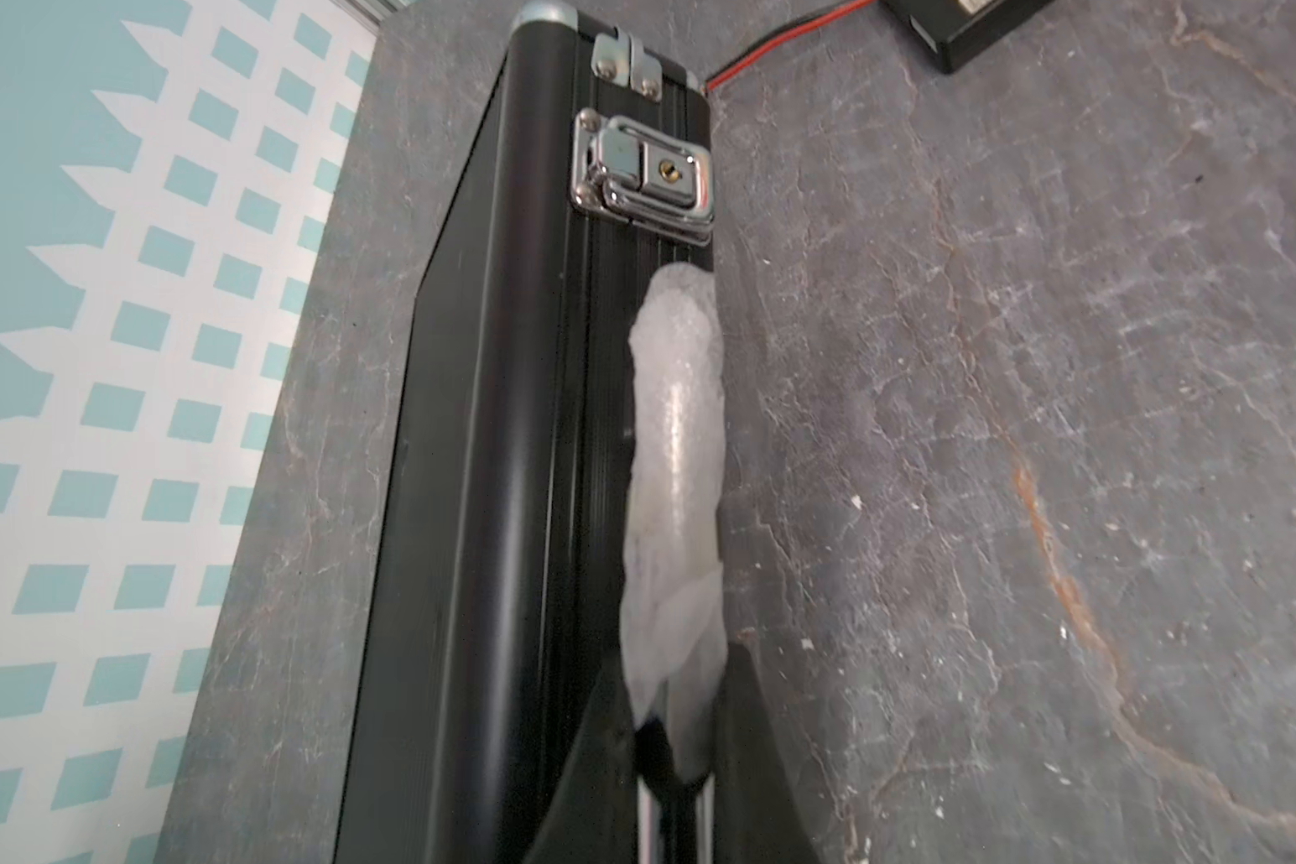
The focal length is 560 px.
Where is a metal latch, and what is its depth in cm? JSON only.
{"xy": [644, 177], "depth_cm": 12.0}
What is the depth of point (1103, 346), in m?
0.187
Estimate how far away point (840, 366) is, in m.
0.231
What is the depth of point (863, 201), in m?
0.245
